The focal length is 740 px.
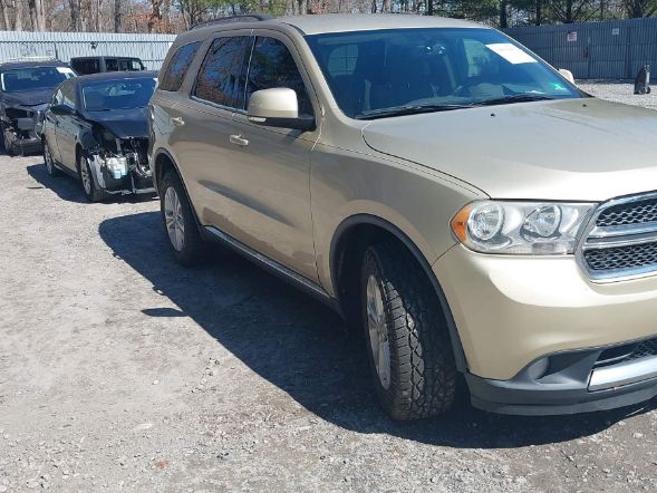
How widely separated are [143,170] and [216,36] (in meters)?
3.93

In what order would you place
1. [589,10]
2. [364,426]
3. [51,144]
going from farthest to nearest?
1. [589,10]
2. [51,144]
3. [364,426]

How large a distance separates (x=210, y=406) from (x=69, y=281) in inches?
117

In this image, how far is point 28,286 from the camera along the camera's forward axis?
640 centimetres

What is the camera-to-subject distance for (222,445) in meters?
3.62

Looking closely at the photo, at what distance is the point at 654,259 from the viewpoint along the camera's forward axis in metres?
2.99

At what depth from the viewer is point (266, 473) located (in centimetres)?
336

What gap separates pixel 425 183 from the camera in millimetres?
3147

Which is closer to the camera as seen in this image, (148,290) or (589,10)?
(148,290)

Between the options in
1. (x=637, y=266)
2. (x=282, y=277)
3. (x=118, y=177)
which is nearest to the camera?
(x=637, y=266)

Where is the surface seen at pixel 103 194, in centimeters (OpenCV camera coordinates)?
(-282, -65, 946)

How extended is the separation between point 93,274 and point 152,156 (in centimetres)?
118

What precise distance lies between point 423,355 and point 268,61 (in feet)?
7.68

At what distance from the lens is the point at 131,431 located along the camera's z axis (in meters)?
3.84

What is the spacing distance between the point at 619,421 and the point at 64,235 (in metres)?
6.30

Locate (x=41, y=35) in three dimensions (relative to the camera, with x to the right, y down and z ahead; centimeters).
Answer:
(-1002, -741, 2648)

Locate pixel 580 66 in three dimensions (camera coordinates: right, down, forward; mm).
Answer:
(11135, -7960, 32287)

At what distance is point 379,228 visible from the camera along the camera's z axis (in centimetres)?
353

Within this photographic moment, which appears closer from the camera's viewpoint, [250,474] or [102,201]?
[250,474]

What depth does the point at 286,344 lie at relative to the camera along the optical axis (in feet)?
15.7

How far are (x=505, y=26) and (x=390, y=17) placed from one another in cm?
4312

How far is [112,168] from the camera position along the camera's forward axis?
9.27 m
